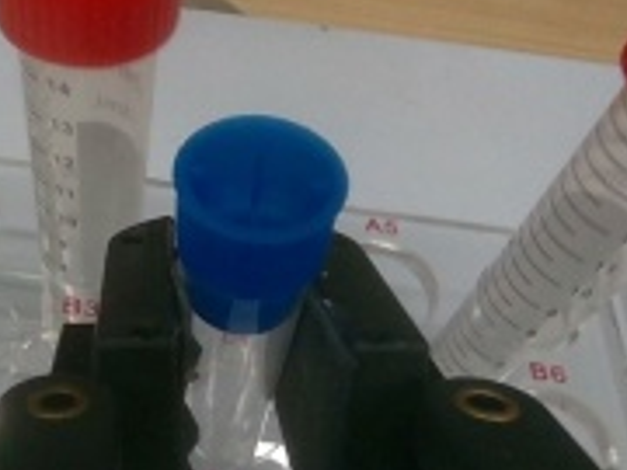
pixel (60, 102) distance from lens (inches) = 3.4
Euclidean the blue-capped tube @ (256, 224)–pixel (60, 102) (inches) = 1.2
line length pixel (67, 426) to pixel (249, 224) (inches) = 1.0
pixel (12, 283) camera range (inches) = 4.5
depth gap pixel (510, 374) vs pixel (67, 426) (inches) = 2.5
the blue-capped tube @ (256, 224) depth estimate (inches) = 2.9
